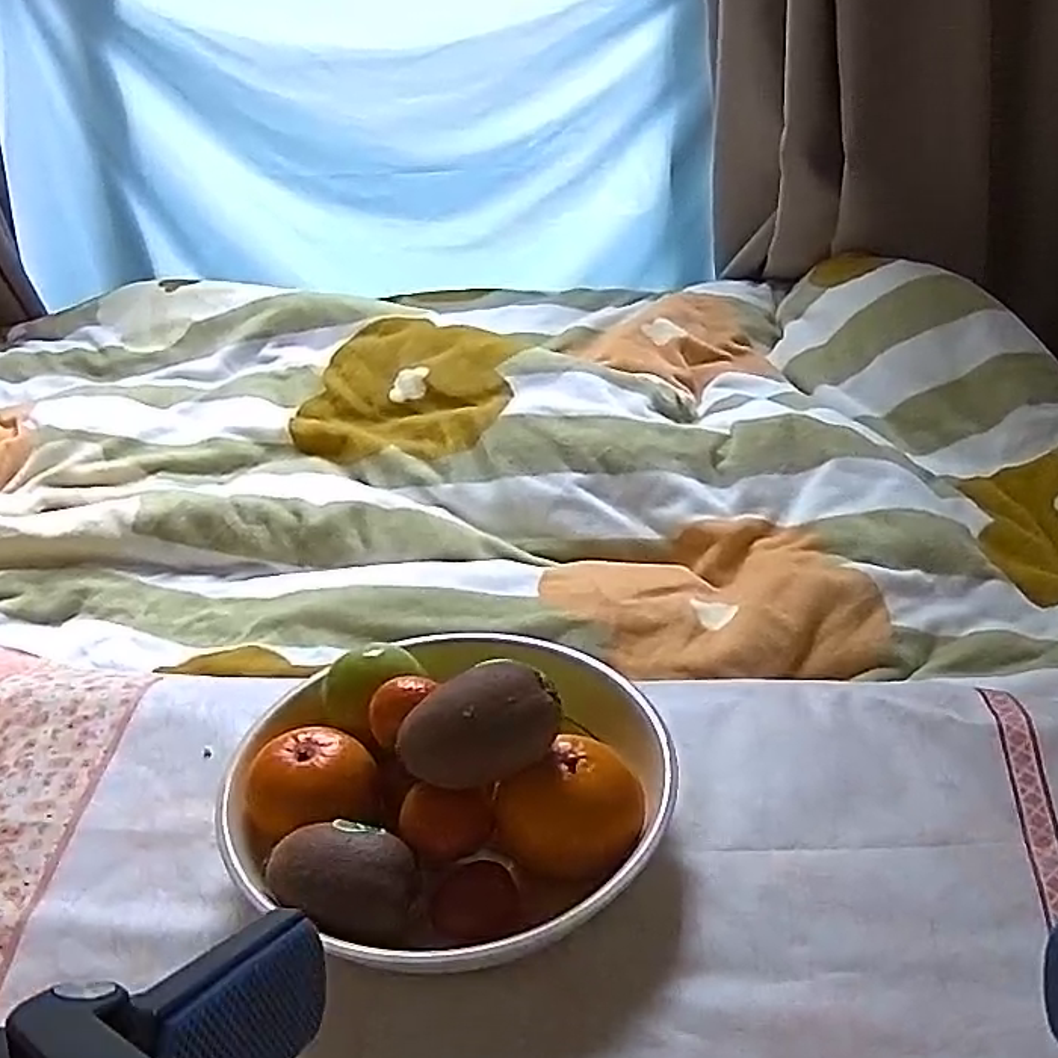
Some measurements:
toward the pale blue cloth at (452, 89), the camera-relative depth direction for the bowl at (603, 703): farther
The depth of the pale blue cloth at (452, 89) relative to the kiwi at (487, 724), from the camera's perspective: farther.
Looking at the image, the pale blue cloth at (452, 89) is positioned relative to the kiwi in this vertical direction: up.
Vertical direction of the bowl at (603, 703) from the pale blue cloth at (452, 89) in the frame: down
